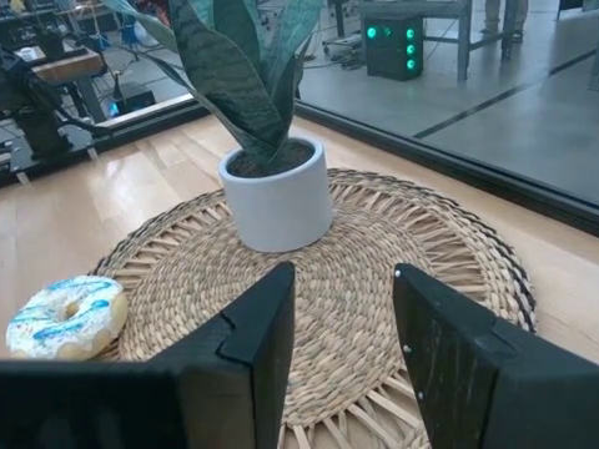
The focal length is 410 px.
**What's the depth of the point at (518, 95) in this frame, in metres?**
That's 2.449 m.

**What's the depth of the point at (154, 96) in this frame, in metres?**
That's 3.018 m.

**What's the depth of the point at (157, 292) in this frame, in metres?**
That's 0.353 m.

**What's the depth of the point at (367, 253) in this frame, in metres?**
That's 0.346 m.

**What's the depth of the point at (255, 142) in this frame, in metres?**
That's 0.332 m.

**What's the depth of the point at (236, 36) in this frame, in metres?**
That's 0.285 m.

